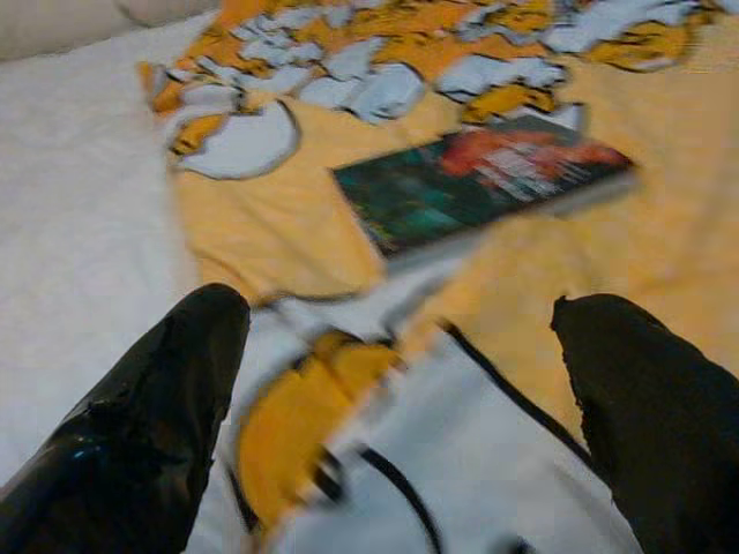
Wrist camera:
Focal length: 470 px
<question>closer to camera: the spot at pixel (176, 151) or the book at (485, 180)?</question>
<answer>Looks like the book at (485, 180).</answer>
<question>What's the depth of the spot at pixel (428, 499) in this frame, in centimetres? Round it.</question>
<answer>20 centimetres or so.</answer>
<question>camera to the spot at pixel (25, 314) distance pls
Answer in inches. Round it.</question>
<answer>Around 15 inches.</answer>
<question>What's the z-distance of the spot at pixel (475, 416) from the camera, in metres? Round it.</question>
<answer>Looks like 0.22 metres.</answer>
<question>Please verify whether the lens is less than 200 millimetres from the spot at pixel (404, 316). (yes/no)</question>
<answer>No</answer>
